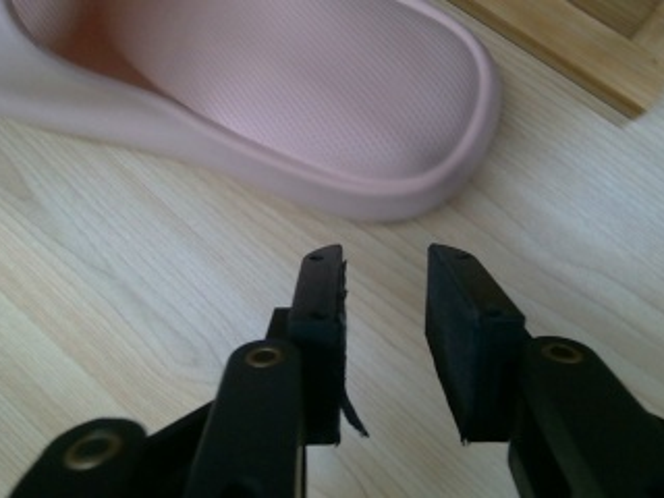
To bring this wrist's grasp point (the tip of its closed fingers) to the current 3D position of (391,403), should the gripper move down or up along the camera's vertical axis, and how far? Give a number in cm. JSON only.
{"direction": "down", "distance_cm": 5.5}

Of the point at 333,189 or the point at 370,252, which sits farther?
the point at 370,252

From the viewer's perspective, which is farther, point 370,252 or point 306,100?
point 370,252

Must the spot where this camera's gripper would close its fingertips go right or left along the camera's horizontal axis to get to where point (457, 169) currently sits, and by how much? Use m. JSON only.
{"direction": "right", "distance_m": 0.032}

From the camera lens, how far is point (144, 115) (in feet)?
0.54

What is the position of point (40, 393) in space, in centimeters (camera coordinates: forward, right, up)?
(19.7, -12.5, -6.2)

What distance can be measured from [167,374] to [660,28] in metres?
0.24

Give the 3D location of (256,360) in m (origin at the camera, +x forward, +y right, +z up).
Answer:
(0.073, -0.012, -0.018)

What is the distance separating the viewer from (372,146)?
6.17 inches

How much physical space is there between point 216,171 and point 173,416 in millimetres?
102

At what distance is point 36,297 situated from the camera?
0.20m

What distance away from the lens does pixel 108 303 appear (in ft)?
0.64

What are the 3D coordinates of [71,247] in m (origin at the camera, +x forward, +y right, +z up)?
(0.201, -0.114, 0.000)

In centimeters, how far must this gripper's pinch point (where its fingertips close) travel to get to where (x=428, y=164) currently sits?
6.1

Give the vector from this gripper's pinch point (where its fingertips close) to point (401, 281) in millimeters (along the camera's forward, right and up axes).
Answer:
(70, 15, -6)

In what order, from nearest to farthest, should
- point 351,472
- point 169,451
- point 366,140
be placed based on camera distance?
point 169,451 < point 366,140 < point 351,472

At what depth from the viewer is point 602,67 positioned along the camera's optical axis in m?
0.17

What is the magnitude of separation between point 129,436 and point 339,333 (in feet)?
0.11

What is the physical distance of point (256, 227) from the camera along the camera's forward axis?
19.1cm

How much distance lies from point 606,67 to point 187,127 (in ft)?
0.53

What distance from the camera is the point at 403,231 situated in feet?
0.60

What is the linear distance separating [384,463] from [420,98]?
0.14m

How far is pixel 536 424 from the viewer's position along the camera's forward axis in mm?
65

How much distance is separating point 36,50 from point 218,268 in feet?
0.32

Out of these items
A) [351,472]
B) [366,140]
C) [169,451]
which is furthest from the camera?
[351,472]

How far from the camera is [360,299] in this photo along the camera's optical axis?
0.18m

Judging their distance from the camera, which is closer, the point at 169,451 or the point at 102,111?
the point at 169,451
